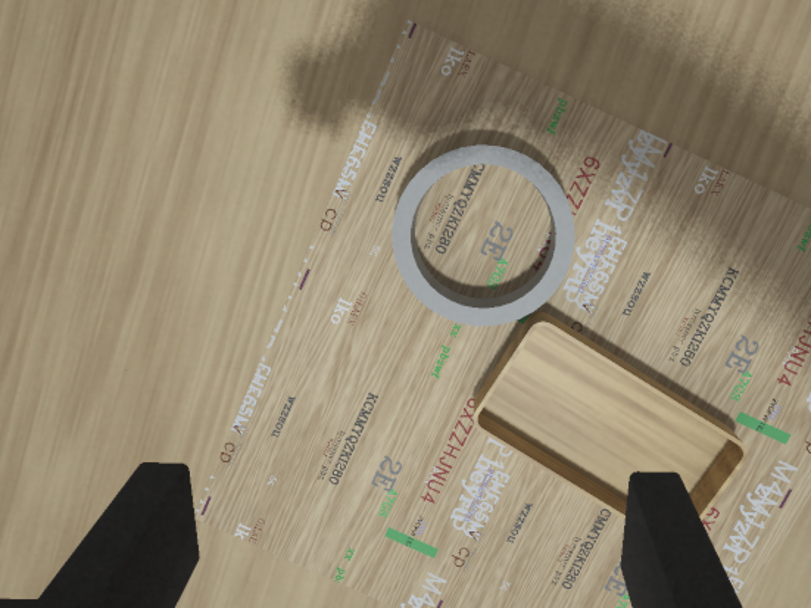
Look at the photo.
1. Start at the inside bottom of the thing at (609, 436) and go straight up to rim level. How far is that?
Approximately 2.0 centimeters.
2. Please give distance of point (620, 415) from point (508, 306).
Approximately 9.7 centimeters.
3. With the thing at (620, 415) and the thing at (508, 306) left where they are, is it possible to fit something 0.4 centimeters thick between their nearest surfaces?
Yes.
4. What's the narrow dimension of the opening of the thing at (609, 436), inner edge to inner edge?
Approximately 6.7 centimeters.
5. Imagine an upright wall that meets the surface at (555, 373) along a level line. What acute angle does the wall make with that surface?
Approximately 90 deg.
